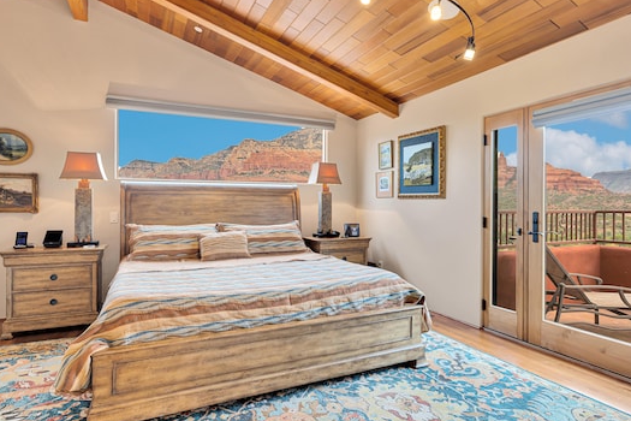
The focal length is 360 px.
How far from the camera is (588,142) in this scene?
9.43 feet

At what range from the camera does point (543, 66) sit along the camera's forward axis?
309 centimetres

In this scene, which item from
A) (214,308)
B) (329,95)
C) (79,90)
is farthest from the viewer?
(329,95)

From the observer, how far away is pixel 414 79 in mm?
4079

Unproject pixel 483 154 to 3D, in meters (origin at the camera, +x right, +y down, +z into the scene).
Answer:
(1.68, -0.55, 3.64)

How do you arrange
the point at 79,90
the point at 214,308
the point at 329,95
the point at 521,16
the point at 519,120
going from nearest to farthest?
1. the point at 214,308
2. the point at 521,16
3. the point at 519,120
4. the point at 79,90
5. the point at 329,95

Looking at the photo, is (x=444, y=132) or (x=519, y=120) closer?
(x=519, y=120)

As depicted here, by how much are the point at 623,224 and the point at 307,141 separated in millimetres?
3696

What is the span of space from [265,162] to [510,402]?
12.6 ft

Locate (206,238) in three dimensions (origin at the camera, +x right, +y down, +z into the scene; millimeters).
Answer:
(-1130, 295, 3698)

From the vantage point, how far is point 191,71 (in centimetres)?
452

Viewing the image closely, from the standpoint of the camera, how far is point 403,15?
314cm

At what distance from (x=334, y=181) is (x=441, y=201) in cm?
136

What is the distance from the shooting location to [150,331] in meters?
2.00

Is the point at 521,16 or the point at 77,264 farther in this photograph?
the point at 77,264

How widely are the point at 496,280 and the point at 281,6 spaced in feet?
11.0

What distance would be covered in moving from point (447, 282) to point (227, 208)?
275 cm

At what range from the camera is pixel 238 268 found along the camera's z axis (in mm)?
3114

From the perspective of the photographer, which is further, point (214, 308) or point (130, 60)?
point (130, 60)

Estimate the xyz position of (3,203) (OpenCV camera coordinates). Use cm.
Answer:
(-326, -7, 373)

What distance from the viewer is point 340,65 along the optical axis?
13.8 ft

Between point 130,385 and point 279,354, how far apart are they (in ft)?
2.84

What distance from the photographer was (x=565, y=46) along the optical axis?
2931 mm
